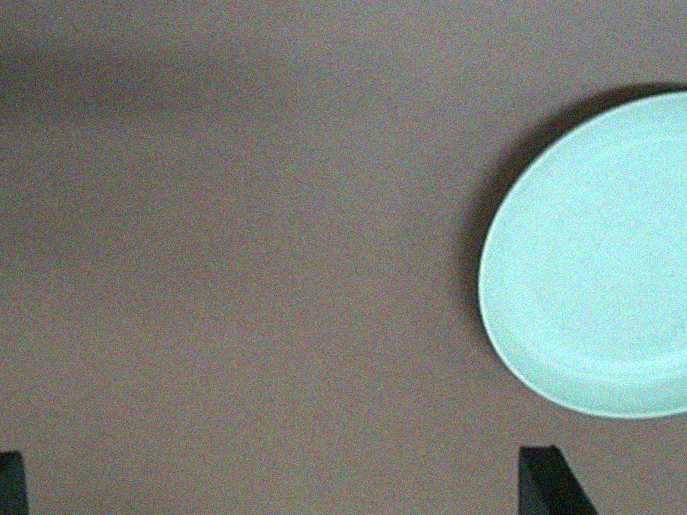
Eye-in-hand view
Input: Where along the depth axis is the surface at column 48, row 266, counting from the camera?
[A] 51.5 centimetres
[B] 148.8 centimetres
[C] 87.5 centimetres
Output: A
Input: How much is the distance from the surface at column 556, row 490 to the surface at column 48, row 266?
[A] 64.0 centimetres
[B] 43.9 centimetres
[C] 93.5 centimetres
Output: B
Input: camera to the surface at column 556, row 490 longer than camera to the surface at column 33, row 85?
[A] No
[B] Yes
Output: A
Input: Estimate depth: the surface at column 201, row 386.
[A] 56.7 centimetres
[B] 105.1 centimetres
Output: A
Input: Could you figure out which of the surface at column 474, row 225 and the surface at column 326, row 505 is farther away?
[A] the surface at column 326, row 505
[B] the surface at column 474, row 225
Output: A
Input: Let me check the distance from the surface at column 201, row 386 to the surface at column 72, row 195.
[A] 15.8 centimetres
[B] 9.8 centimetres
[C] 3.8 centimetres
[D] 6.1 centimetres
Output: A
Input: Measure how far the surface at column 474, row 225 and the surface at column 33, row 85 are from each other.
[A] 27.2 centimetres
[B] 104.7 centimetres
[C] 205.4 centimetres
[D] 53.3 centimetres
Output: A
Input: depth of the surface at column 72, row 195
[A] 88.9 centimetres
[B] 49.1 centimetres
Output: B
